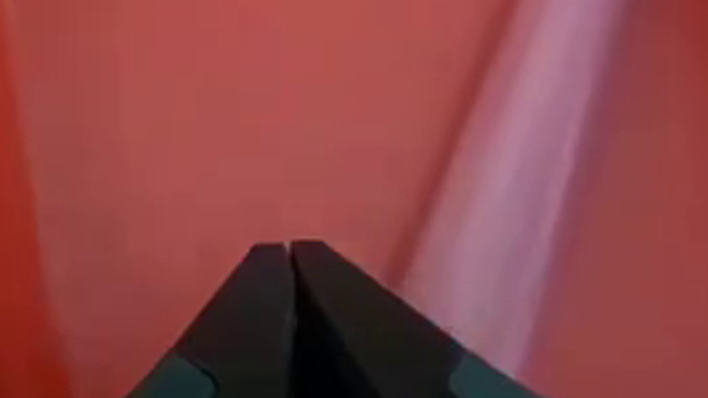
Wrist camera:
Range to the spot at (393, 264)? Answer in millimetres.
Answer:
Approximately 119 mm.
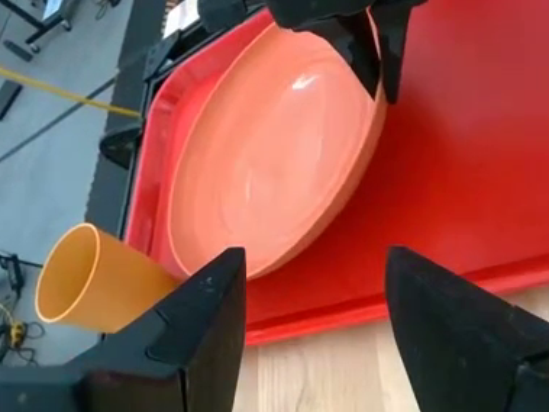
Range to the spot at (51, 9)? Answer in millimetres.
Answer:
Approximately 4392 mm.
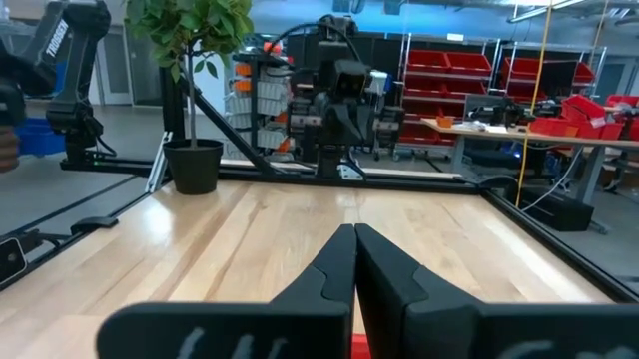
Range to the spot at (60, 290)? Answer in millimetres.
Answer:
Approximately 351 mm.
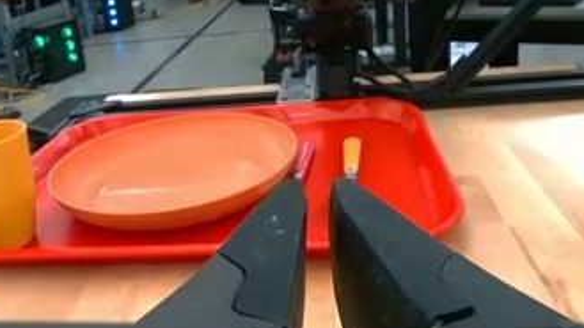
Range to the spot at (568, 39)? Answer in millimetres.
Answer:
Approximately 938 mm.
